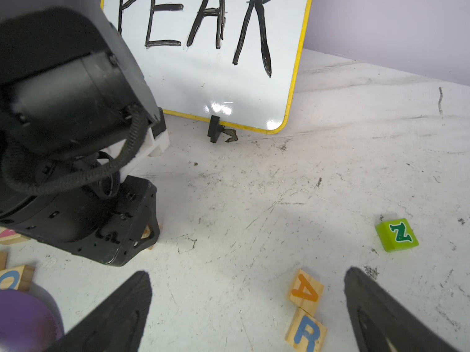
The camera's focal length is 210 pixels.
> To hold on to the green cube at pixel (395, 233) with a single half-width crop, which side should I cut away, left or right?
left
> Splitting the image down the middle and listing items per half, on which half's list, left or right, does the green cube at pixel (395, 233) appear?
right
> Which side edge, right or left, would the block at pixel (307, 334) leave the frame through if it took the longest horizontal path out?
left
